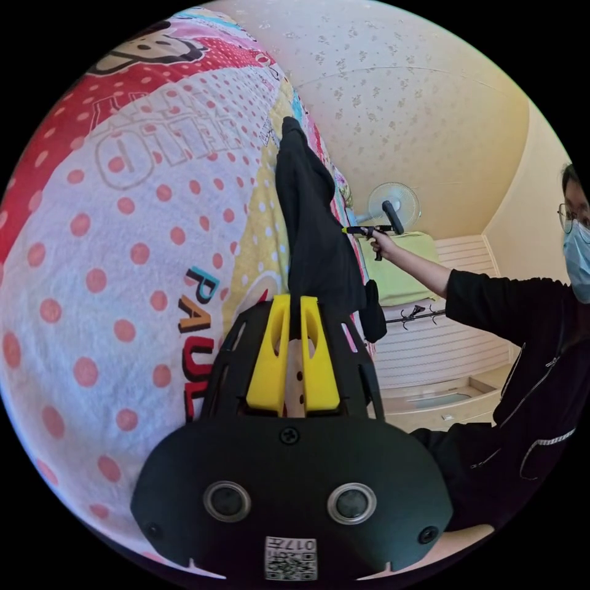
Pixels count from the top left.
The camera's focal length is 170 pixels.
Query: I'd like the distance from the camera to pixel (x=288, y=193). Give it in centimeters.
Result: about 17.6 centimetres
Query: I'd like the distance from the camera to pixel (x=293, y=195). Give it in centimeters.
Result: about 17.9 centimetres
Query: I'd like the distance from the camera to pixel (x=246, y=158). Give it in centimeters.
Result: about 11.9 centimetres
